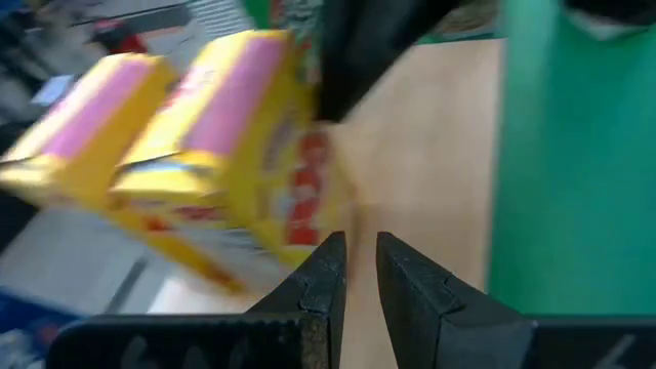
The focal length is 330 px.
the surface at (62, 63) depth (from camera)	2.96 meters
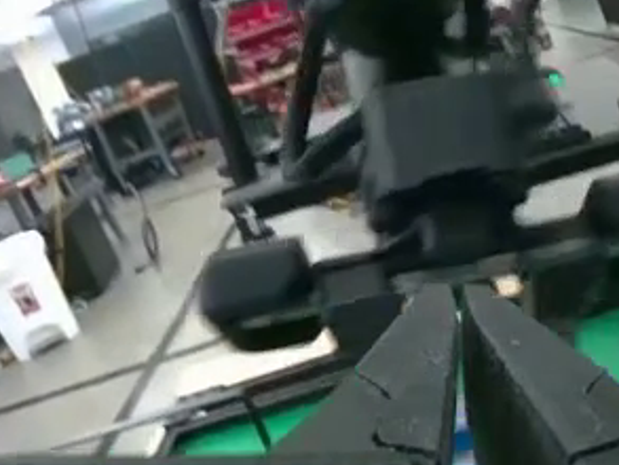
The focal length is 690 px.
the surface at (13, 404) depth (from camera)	3.44 meters
